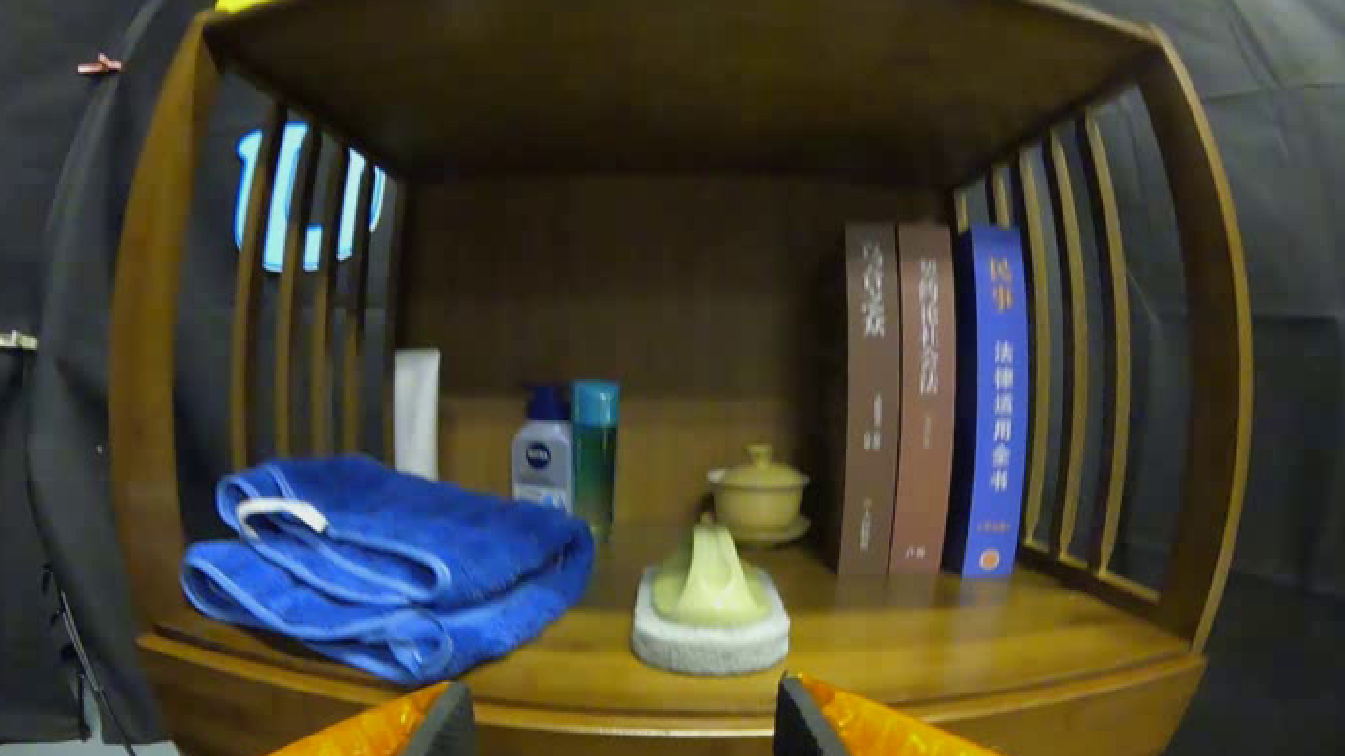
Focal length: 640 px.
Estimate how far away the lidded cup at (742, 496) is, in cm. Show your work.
Actual size ≈ 7.5 cm
Edges: (708, 496), (804, 496)
Size in the image = 804 - 708 = 96 px
Depth = focal length · actual size / size in the image = 640 · 7.5 / 96 = 50.0 cm
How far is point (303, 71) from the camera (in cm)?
30.0
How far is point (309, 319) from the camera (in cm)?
43.7
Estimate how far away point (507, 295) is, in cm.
57.4
